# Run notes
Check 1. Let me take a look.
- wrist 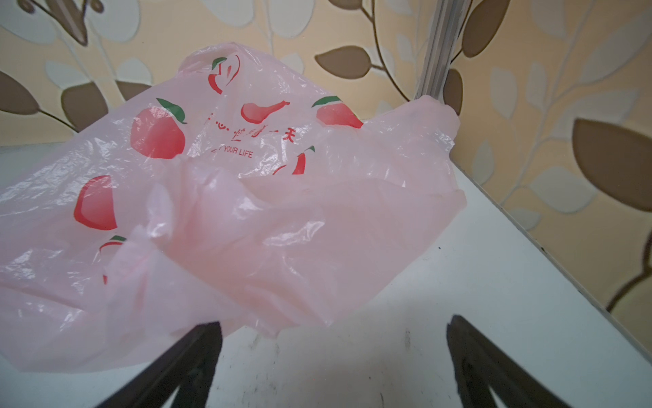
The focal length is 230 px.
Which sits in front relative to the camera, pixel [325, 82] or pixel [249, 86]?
pixel [249, 86]
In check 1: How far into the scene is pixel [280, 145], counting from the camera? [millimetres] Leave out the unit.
247
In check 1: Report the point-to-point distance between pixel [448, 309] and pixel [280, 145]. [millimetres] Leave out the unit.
216
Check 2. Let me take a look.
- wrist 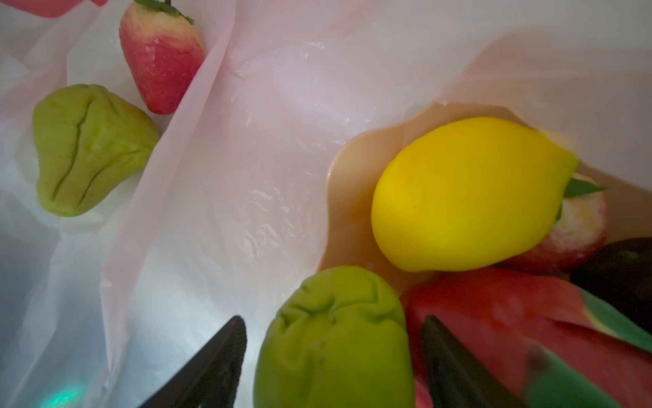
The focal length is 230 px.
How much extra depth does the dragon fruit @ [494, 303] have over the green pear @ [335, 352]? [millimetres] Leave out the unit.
23
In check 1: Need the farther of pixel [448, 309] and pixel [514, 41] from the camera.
pixel [514, 41]
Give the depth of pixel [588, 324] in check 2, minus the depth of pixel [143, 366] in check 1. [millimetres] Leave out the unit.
-77
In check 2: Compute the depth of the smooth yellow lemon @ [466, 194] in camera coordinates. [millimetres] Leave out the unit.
95
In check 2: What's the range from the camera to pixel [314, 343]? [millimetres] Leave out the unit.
78
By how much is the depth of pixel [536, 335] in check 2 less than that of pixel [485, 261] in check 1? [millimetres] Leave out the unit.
143
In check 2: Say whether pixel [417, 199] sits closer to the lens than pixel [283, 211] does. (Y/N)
Y
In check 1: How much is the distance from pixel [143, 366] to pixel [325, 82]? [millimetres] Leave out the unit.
443
